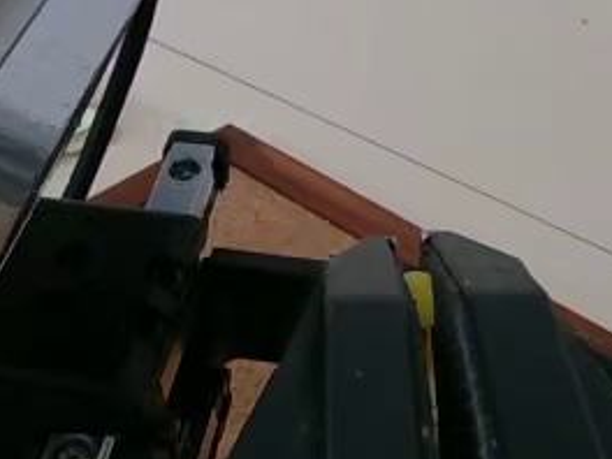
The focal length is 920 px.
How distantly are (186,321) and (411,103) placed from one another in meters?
0.266

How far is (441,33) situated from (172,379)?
34.1cm

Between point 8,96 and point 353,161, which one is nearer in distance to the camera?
point 8,96

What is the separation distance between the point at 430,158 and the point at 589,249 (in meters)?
0.077

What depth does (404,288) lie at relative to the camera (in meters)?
0.082

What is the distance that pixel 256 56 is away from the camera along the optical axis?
1.454 ft

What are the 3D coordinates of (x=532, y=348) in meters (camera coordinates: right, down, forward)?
(0.018, 0.010, 0.074)

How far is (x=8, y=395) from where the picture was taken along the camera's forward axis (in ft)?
0.443

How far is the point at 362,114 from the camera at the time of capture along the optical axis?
0.396 m

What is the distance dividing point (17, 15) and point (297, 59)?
341mm

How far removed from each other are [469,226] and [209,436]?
0.602 ft

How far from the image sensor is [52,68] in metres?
0.103

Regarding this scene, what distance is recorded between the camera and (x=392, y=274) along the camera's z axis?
3.32 inches

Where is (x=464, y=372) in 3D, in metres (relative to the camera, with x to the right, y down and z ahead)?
(0.013, 0.011, 0.074)

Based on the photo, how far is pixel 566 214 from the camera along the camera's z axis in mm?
337

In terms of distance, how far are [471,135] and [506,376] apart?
318mm

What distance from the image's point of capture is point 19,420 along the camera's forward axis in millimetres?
137

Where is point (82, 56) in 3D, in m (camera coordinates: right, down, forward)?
(-0.026, -0.020, 0.106)

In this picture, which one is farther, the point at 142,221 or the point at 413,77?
the point at 413,77

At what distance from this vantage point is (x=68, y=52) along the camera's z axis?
0.106m

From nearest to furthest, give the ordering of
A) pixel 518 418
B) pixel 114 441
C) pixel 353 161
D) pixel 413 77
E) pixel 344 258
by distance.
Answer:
1. pixel 518 418
2. pixel 344 258
3. pixel 114 441
4. pixel 353 161
5. pixel 413 77

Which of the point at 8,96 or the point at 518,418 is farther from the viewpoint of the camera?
the point at 8,96

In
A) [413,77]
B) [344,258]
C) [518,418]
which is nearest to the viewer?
[518,418]
